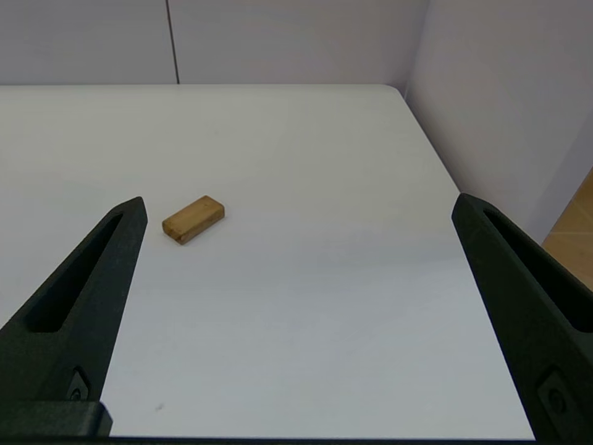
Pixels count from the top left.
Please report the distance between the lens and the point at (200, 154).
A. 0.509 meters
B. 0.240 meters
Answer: A
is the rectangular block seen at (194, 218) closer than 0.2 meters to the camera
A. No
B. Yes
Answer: A
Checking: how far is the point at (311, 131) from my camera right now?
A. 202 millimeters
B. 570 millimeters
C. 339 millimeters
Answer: B
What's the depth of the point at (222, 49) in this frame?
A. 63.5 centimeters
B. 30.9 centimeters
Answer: A
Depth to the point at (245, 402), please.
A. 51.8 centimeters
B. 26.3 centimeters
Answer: B
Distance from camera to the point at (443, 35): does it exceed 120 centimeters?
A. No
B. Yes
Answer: A
